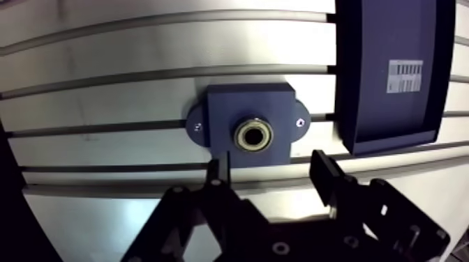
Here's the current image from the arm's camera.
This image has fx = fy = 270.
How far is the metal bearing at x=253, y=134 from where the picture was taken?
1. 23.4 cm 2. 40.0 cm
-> 1
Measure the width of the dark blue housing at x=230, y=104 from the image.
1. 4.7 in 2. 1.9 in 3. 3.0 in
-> 3
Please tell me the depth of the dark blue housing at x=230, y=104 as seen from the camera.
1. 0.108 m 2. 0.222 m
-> 2
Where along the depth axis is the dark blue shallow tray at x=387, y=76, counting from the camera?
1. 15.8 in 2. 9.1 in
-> 2
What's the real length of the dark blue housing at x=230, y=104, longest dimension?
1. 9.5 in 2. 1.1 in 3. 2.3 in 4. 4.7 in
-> 4
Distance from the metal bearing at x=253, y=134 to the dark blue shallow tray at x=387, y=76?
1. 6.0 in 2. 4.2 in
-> 1
